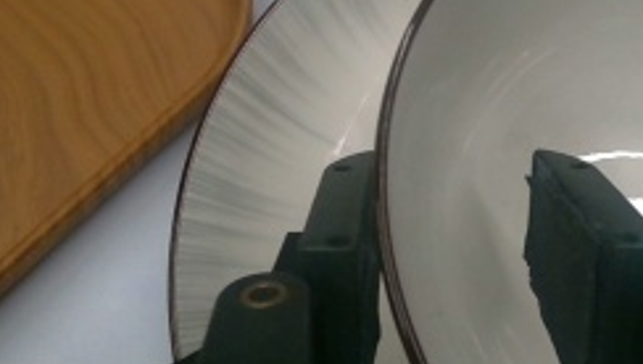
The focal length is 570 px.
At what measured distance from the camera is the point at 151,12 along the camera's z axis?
0.533 ft

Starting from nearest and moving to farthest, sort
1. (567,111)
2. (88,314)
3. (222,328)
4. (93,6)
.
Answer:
(222,328) → (567,111) → (88,314) → (93,6)

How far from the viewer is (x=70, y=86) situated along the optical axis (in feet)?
0.52

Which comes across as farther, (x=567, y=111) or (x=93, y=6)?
(x=93, y=6)

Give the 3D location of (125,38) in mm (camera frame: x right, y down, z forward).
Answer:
(-52, -39, 161)

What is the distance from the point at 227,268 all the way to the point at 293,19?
0.06m

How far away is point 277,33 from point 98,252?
6.9 centimetres

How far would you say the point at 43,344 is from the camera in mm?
143

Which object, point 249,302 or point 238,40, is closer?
point 249,302

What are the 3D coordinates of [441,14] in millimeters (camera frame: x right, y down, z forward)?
(18, -24, 81)

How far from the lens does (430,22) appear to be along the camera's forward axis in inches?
3.08

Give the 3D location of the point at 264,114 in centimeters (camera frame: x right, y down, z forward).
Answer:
(-1.2, -1.5, 12.8)

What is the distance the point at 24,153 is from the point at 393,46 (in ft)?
0.31

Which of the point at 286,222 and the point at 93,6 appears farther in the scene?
the point at 93,6

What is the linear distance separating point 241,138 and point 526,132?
0.06 meters

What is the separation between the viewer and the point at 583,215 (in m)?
0.07

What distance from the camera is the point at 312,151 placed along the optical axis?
0.14 meters

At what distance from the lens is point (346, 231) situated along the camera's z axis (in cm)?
7.3

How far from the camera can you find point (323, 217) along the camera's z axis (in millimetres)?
76

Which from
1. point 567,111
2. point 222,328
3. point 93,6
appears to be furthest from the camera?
point 93,6

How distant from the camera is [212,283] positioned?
11.6cm

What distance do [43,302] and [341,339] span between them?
100 millimetres
